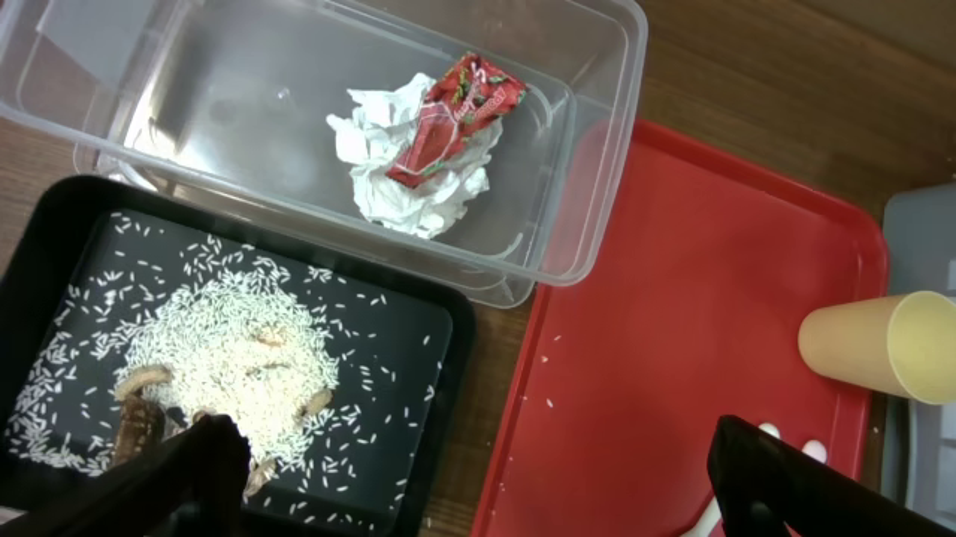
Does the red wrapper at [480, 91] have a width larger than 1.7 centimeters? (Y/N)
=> Y
